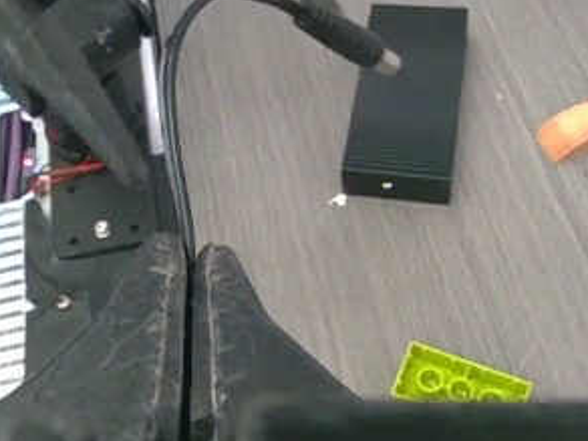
**Would you say the flat black box is wider than 8.8 cm? Return JSON.**
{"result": false}

**please estimate depth for the flat black box
Answer in cm. Return JSON.**
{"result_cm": 53.7}

